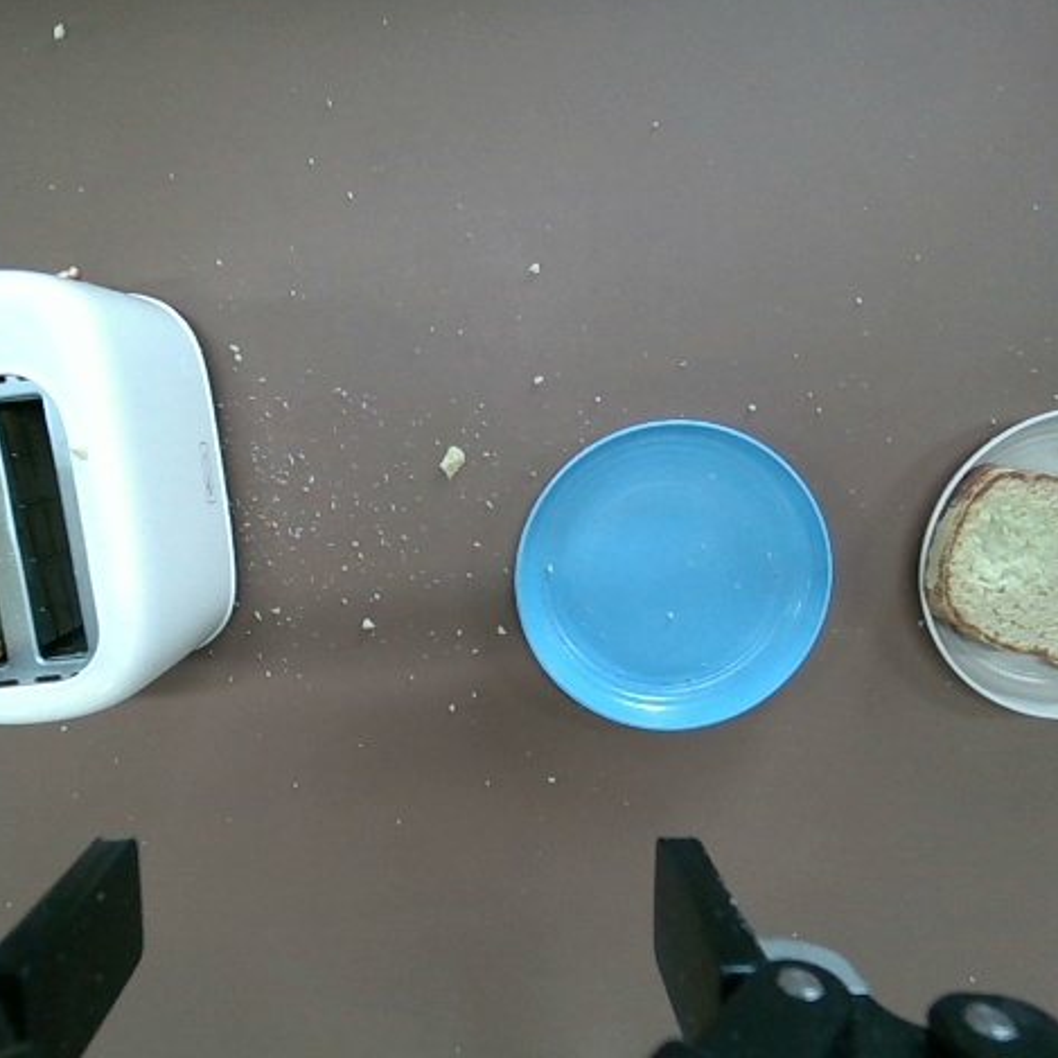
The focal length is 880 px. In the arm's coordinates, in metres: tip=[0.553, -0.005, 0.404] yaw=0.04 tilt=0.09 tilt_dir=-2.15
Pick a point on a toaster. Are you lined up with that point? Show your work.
Toaster: pixel (71, 382)
Going straight down, the gripper lands at: (474, 519)
Gap right in the picture ≈ -0.181 m
Gap up in the picture ≈ 0.092 m
Picture right, in the arm's axes = (cos(yaw), sin(yaw)) = (cos(0.04), sin(0.04)) = (0.999, 0.040)
Picture up, in the arm's axes = (-sin(yaw), cos(yaw)) = (-0.040, 0.999)
Move = gap right * picture right + gap up * picture up = -0.181 * (0.999, 0.040) + 0.092 * (-0.040, 0.999) = (-0.184, 0.085) m
Target = tip + move = (0.553, -0.005) + (-0.184, 0.085) = (0.369, 0.080) m
Length of the move = sqrt((-0.184)^2 + 0.085^2) = 0.203 m
Lined up (within 0.02 m)? 0.203 >= 0.02, so no
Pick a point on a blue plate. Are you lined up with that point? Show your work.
Blue plate: pixel (671, 574)
Going straight down, the gripper lands at: (474, 519)
Gap right in the picture ≈ 0.126 m
Gap up in the picture ≈ -0.037 m
Picture right, in the arm's axes = (cos(yaw), sin(yaw)) = (cos(0.04), sin(0.04)) = (0.999, 0.040)
Picture up, in the arm's axes = (-sin(yaw), cos(yaw)) = (-0.040, 0.999)
Move = gap right * picture right + gap up * picture up = 0.126 * (0.999, 0.040) + (-0.037) * (-0.040, 0.999) = (0.127, -0.032) m
Target = tip + move = (0.553, -0.005) + (0.127, -0.032) = (0.680, -0.037) m
Length of the move = sqrt(0.127^2 + (-0.032)^2) = 0.131 m
Lined up (within 0.02 m)? 0.131 >= 0.02, so no
